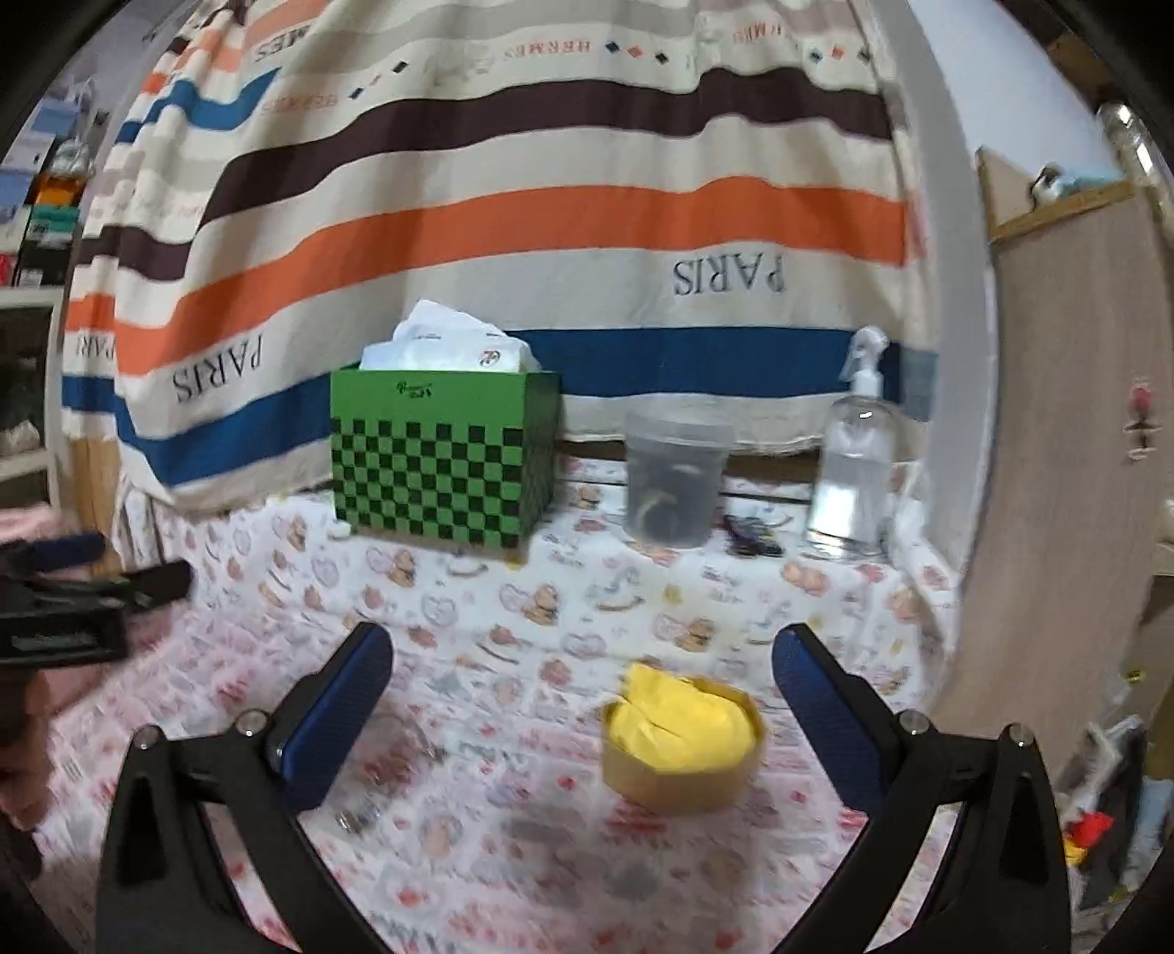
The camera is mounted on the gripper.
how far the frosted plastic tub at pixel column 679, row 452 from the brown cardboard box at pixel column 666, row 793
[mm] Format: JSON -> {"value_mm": 249}
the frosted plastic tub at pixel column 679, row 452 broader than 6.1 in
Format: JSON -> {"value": false}
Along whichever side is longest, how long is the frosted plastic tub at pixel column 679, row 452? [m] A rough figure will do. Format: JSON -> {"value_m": 0.11}
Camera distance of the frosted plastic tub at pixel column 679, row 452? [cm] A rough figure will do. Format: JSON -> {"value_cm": 34}
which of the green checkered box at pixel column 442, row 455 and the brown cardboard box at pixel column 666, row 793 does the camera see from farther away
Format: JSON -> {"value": "green checkered box"}
